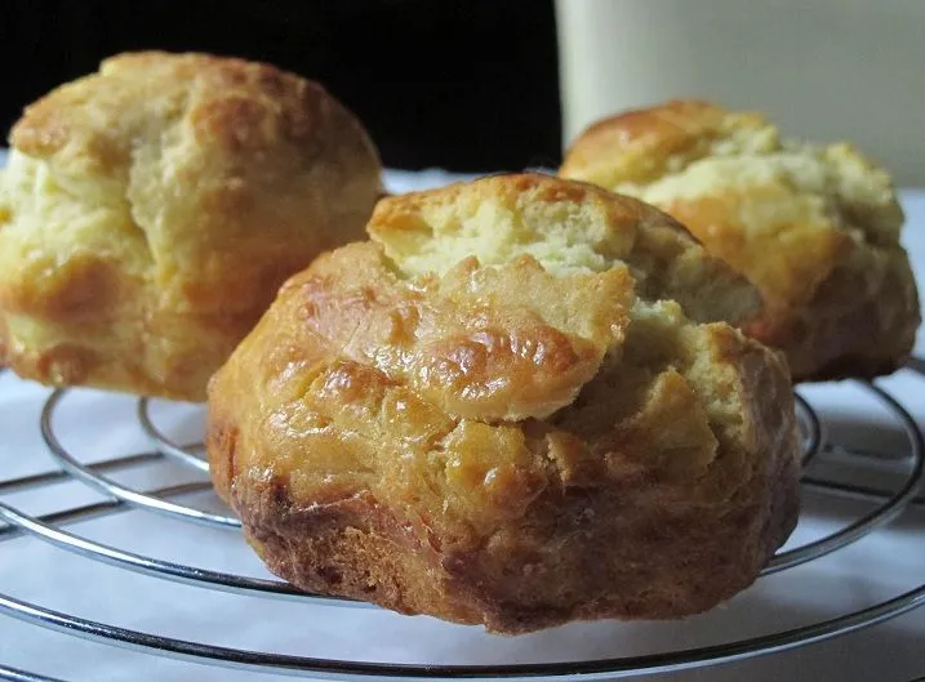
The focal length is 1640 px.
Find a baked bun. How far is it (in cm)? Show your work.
Position in the image: (506, 418)
Edge pixels: (212, 397), (795, 433)
Size in pixels = sqrt((795 - 212)**2 + (433 - 397)**2) = 584 px
True size ~ 7.0 cm
Depth = focal length * true size / size in pixels = 1640 * 7.0 / 584 = 19.7 cm
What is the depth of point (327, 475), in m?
0.20
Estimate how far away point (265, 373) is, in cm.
20.9
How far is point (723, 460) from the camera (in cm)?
19.3
